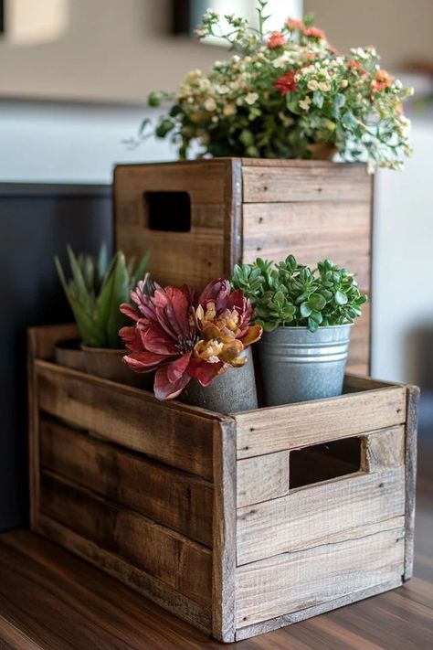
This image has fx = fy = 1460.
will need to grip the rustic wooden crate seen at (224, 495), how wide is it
Around 0.8ft

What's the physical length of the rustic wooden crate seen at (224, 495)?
Around 1.4ft

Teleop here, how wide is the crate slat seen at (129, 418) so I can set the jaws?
Around 0.2ft

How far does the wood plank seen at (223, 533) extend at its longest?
Around 0.7ft

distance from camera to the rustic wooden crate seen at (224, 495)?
Around 4.9ft

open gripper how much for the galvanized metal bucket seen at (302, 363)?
Around 0.3ft

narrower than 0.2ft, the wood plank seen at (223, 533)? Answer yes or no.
Yes

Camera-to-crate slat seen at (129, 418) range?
Around 5.4ft

